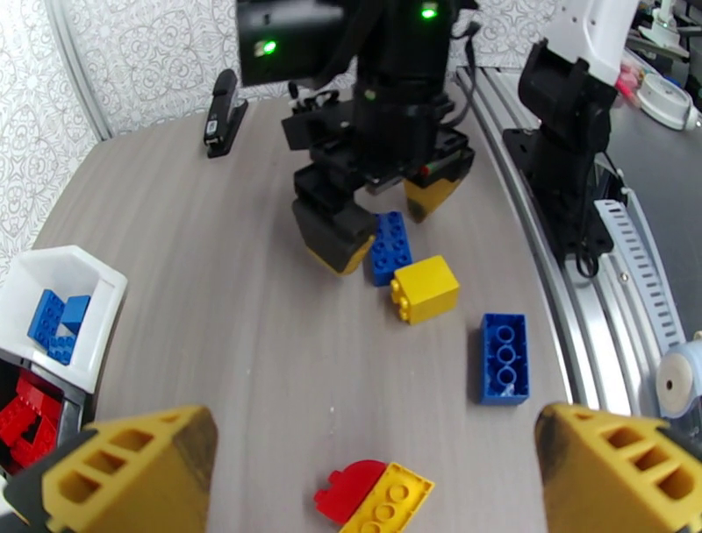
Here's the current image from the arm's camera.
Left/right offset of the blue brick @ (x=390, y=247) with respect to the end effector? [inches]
right by 0.6 inches
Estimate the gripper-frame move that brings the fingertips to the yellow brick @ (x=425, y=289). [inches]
right by 1.5 inches, down by 2.2 inches, forward by 6.2 inches
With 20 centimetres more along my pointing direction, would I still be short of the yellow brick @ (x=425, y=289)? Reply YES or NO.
NO
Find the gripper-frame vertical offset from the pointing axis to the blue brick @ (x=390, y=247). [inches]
down by 1.9 inches
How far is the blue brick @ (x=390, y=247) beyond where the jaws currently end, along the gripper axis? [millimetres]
around 209 millimetres
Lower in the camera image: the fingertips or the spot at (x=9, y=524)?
the spot at (x=9, y=524)
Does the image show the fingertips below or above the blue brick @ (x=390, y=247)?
below
